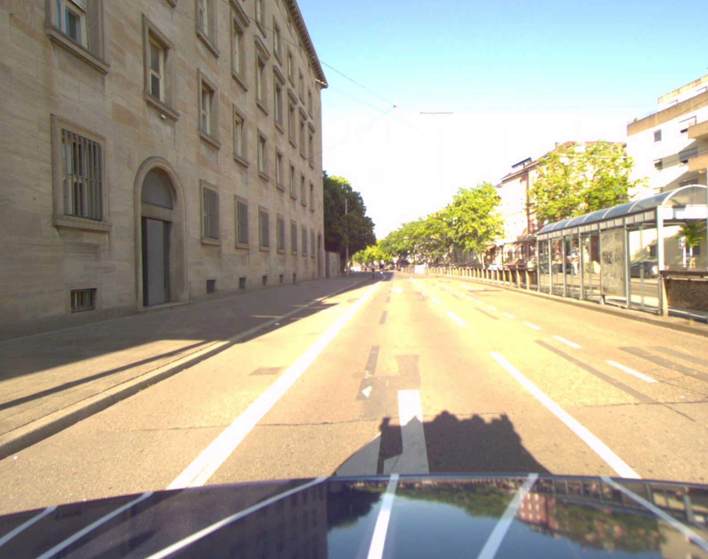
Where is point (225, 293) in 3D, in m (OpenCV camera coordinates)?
(-5.38, 0.57, 18.28)

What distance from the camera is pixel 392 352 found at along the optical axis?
7.76 m

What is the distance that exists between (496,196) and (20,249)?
216 feet

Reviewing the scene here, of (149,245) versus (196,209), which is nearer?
(149,245)

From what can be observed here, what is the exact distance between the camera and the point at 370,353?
7852 millimetres

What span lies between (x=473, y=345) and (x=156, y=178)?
37.2 feet

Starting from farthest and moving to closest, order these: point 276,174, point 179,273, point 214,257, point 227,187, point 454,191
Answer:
point 454,191 → point 276,174 → point 227,187 → point 214,257 → point 179,273

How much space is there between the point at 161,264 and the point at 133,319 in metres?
2.45

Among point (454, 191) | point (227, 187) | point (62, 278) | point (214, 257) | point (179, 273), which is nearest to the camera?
point (62, 278)

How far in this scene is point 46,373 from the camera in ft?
22.1

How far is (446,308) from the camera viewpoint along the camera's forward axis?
14515mm

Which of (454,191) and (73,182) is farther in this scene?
(454,191)

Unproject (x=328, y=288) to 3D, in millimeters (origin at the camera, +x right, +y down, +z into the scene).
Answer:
(-1502, 575, 26740)

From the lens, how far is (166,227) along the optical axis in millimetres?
14676

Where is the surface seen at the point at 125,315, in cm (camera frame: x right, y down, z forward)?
(-608, 96, 1185)

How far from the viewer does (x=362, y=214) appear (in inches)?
2553

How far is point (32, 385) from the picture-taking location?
6205mm

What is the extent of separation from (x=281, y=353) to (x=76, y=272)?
5.60 meters

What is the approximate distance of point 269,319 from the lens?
504 inches

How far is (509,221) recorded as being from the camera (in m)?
65.7

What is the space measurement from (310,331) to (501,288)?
14284 mm

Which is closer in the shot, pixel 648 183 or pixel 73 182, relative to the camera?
pixel 73 182

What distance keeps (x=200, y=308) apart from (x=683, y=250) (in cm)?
4029
